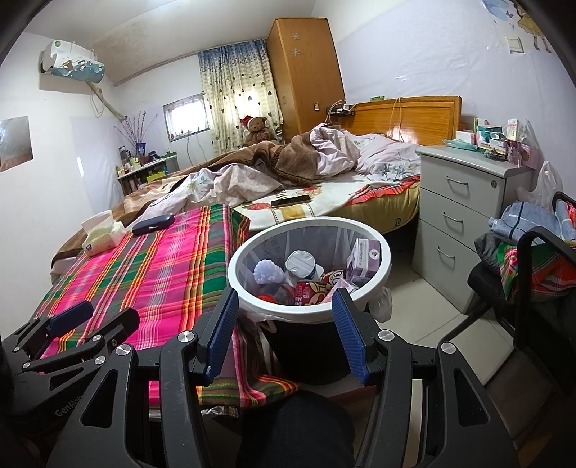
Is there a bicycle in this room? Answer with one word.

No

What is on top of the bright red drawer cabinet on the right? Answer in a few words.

The cabinet is grey, with assorted clutter on top.

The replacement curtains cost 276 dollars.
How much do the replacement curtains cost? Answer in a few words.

276 dollars

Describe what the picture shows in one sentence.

A cluttered bedroom seen past black gripper fingers, with an open bin of rubbish, a plaid-covered surface, a bed with rumpled bedding and a set of drawers.

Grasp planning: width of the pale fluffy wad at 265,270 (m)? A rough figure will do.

0.04 m.

